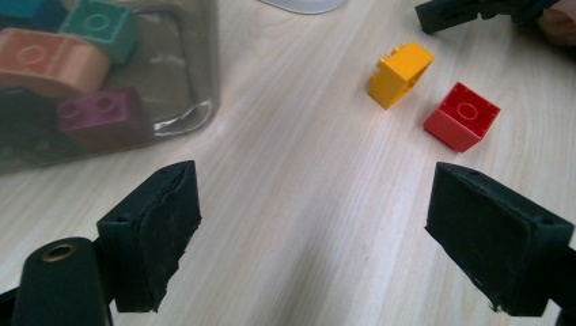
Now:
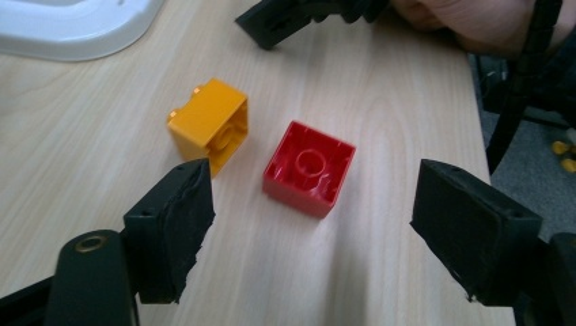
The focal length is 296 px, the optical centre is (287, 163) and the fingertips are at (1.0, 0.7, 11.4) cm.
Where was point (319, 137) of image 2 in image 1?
[475, 97]
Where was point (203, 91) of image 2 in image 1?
[405, 47]
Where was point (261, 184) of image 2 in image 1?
[418, 121]
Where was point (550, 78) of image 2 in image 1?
out of view
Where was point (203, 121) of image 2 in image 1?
[407, 65]
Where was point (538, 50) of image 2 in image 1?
out of view
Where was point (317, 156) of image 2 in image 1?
[472, 108]
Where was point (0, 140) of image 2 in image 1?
[254, 52]
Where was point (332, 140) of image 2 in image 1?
[484, 101]
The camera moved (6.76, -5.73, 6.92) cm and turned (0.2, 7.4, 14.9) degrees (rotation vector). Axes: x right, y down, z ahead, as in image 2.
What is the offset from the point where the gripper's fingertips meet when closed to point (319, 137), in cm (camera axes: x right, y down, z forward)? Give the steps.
Same point in image 1: (475, 97)
Lens distortion: small
With the camera's turn undone = (475, 97) rotated by (-0.2, -7.4, -14.9) degrees = (404, 64)
Disparity in x = 404 − 319 = 85 px
Pixels from centre = 404 − 287 = 117 px
Depth = (focal length × move right − pixels from centre × move ahead) ÷ disparity = (296 × 6.76 − 117 × 6.92) ÷ 85 = (2000.96 − 809.64) ÷ 85 = 1191.32 ÷ 85 = 14.0 cm
Right of the camera = (x − centre x) × depth ÷ focal length = (319 − 287) × 14.0 ÷ 296 = 1.5 cm
Down from the camera = (y − centre y) × depth ÷ focal length = (137 − 163) × 14.0 ÷ 296 = -1.2 cm
Offset = (right, down, depth) − fingertips = (1.5, -1.2, 14.0) − (1.0, 0.7, 11.4) = (0.5, -1.9, 2.6) cm
Would closing now pinch that exact spot? no
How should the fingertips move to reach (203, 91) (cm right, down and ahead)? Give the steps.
Same point in image 1: (405, 47)
Lens distortion: small
With the camera's turn undone = (405, 47) rotated by (-0.2, -7.4, -14.9) degrees = (331, 32)
Disparity in x = 331 − 203 = 128 px
Pixels from centre = 331 − 287 = 44 px
Depth = (focal length × move right − pixels from centre × move ahead) ÷ disparity = (296 × 6.76 − 44 × 6.92) ÷ 128 = (2000.96 − 304.48) ÷ 128 = 1696.48 ÷ 128 = 13.3 cm
Right of the camera = (x − centre x) × depth ÷ focal length = (203 − 287) × 13.3 ÷ 296 = -3.8 cm
Down from the camera = (y − centre y) × depth ÷ focal length = (91 − 163) × 13.3 ÷ 296 = -3.2 cm
Offset = (right, down, depth) − fingertips = (-3.8, -3.2, 13.3) − (1.0, 0.7, 11.4) = (-4.8, -3.9, 1.9) cm
Would closing now pinch that exact spot? no
